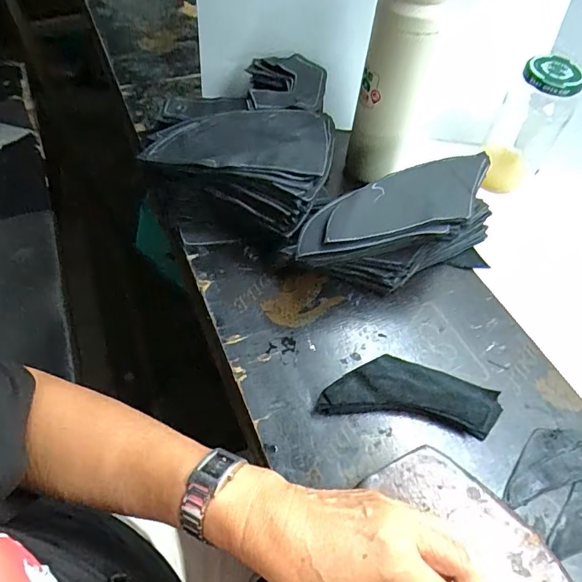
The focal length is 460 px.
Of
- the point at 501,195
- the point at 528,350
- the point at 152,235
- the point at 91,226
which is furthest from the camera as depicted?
the point at 91,226

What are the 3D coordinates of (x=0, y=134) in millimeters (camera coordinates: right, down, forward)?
(-612, -329, 966)

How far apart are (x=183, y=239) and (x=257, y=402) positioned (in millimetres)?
189

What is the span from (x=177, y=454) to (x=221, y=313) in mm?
151

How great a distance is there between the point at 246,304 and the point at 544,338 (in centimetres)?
29.7

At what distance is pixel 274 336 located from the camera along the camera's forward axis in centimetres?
41.8

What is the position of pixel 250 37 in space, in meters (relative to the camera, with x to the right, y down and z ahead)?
(-0.041, -0.257, 0.464)

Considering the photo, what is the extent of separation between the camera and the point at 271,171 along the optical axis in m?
0.431

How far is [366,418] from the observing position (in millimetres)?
383

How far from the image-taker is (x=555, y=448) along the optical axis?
37.5cm

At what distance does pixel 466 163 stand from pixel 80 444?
39.7cm

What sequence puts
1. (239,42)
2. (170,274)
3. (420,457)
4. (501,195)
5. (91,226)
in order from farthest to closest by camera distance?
(91,226), (170,274), (501,195), (239,42), (420,457)

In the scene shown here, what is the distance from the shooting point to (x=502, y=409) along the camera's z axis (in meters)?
0.389

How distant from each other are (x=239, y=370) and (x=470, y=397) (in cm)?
19.4

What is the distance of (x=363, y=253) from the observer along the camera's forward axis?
40.6cm

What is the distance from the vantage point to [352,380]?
0.380m

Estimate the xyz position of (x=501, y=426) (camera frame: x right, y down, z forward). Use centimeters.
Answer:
(17.6, 11.3, 38.3)

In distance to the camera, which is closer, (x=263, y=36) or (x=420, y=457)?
(x=420, y=457)

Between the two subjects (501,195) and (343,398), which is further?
(501,195)

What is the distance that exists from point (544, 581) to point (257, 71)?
0.525m

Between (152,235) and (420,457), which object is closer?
(420,457)

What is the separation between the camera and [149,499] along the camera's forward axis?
0.300 metres

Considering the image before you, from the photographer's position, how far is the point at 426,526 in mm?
282
